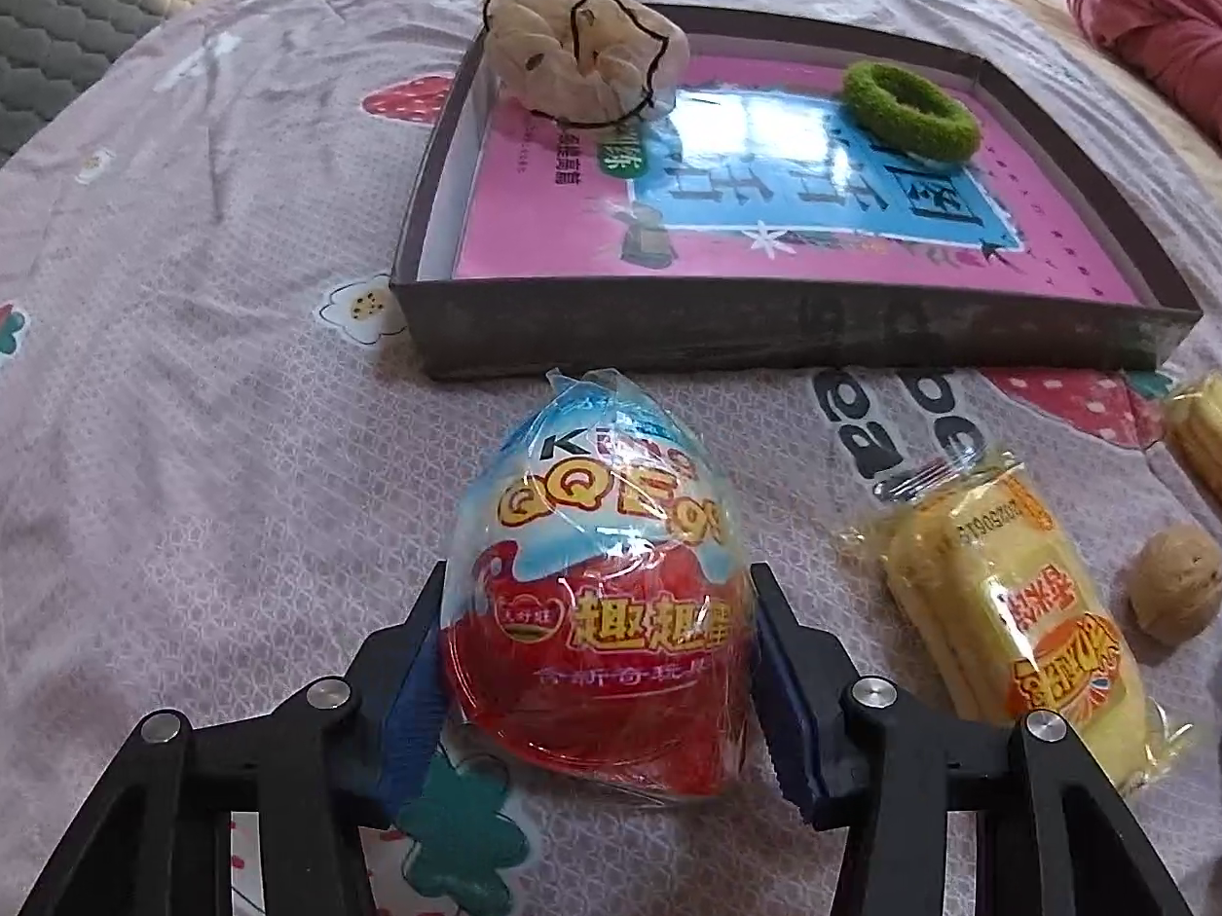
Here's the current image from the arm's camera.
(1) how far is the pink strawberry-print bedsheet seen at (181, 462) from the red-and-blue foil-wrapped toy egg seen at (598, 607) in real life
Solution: 0.134 meters.
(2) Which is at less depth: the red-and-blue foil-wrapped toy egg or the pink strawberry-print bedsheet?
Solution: The red-and-blue foil-wrapped toy egg.
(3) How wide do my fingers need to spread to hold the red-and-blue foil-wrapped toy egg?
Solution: 0.048 meters.
